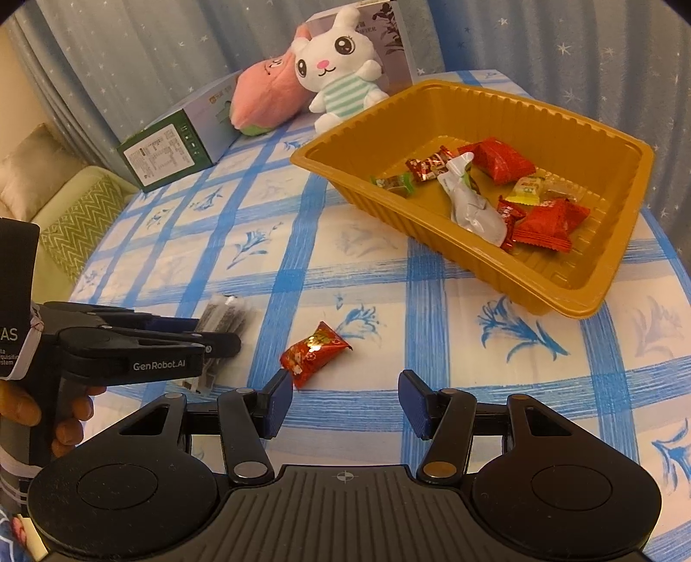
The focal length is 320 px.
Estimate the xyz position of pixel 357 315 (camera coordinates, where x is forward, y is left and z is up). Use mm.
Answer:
(239, -10, -12)

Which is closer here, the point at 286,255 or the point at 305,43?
the point at 286,255

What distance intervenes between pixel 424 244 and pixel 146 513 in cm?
25.5

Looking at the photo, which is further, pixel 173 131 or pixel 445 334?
pixel 173 131

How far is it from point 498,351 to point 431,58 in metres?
0.64

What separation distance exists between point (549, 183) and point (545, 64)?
1.533ft

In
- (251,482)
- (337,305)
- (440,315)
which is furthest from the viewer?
(337,305)

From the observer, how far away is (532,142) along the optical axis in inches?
10.13

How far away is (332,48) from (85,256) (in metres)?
1.17

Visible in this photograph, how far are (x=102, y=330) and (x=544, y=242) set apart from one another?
303 mm

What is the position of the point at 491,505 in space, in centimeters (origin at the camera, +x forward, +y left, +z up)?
(4.4, -2.6, -3.6)

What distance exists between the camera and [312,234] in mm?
310

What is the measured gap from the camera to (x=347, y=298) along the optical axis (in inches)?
9.87

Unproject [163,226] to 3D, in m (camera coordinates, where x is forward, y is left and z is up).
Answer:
(0.433, 0.275, 0.111)

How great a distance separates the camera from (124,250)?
442mm

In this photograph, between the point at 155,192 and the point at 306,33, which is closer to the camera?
the point at 306,33

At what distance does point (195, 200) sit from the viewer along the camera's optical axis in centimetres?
44.6

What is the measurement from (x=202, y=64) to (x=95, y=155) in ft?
2.91

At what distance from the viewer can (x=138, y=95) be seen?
839mm

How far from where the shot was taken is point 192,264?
347mm

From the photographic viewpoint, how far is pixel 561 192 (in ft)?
0.74

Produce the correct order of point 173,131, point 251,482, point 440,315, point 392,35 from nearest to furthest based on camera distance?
point 251,482 → point 440,315 → point 392,35 → point 173,131

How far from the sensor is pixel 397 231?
0.28 meters
